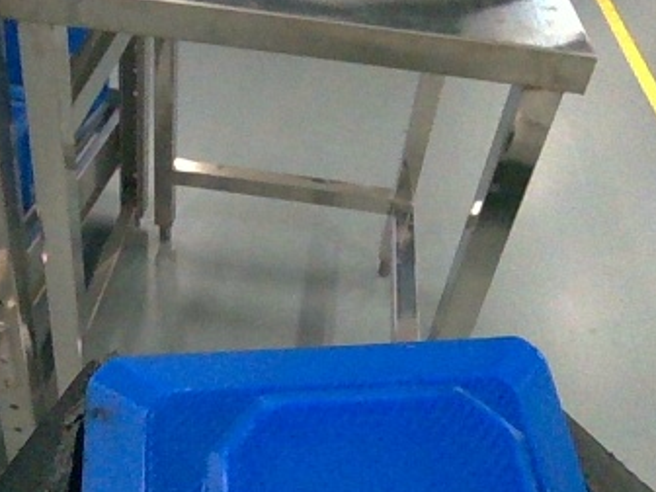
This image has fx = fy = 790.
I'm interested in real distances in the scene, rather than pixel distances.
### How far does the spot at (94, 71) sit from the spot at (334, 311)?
31.9 in

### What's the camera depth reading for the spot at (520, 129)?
30.7 in

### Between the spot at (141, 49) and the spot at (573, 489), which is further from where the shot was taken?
the spot at (141, 49)

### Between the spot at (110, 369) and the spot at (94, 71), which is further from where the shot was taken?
the spot at (94, 71)

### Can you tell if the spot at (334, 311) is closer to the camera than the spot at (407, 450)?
no

